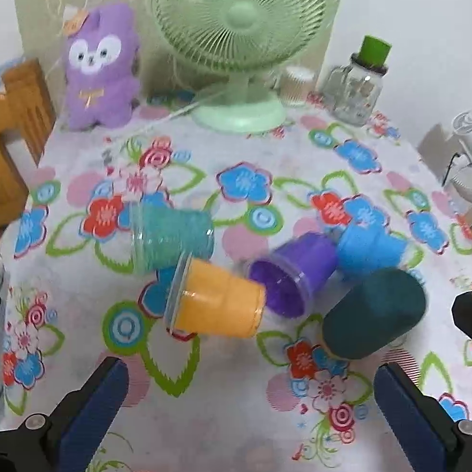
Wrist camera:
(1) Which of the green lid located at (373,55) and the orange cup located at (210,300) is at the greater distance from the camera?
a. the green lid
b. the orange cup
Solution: a
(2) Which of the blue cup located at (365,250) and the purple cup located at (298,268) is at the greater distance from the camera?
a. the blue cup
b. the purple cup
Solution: a
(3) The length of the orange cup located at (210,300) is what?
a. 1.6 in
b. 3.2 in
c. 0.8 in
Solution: b
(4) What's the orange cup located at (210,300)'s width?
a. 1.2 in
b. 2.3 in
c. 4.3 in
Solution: b
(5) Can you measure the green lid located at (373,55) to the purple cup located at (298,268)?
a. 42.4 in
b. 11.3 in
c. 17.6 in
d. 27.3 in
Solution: c
